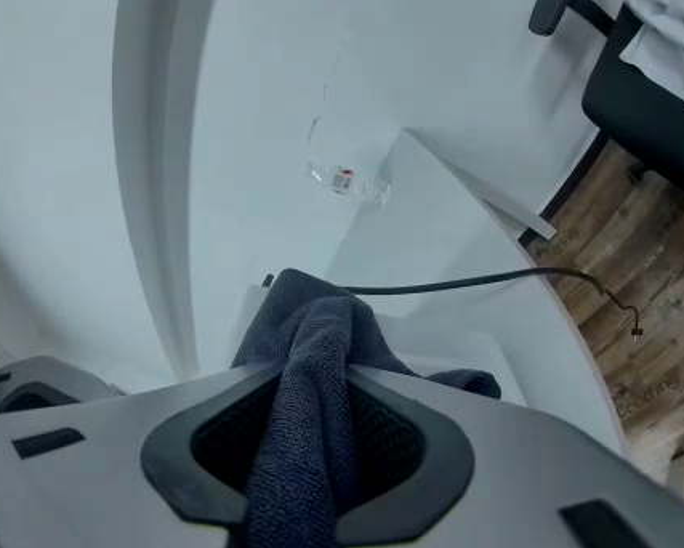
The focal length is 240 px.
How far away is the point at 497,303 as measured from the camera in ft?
0.834

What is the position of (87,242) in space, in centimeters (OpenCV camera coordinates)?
(-98.2, -9.4, 63.9)

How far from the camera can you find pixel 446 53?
43.9cm

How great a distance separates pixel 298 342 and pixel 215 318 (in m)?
1.363

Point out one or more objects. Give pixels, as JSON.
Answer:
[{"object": "cloth", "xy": [311, 313]}]

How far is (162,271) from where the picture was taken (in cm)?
97.7

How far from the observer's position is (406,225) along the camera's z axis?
0.488 meters

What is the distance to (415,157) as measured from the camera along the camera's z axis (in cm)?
49.4

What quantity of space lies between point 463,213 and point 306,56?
1.686ft

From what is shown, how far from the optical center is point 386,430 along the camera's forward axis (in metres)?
0.076

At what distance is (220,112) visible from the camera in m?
0.522

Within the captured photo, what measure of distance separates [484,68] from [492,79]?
0.039 metres

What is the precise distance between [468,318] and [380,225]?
367 mm

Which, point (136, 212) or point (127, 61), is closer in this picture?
point (127, 61)

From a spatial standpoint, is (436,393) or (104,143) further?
(104,143)

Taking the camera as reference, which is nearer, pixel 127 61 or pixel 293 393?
pixel 293 393

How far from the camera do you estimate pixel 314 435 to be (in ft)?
0.262

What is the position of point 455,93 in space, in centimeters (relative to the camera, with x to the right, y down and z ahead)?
(31.3, -46.0, 51.2)
